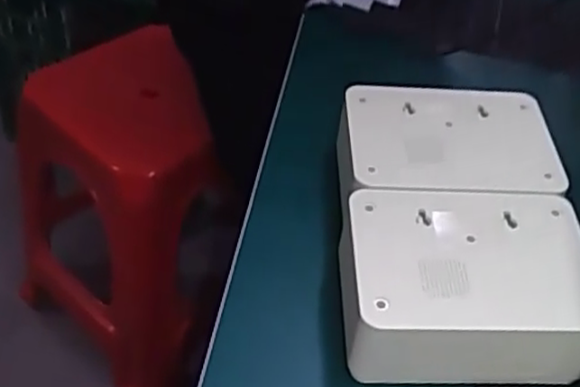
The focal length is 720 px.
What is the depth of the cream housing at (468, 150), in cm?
50.3
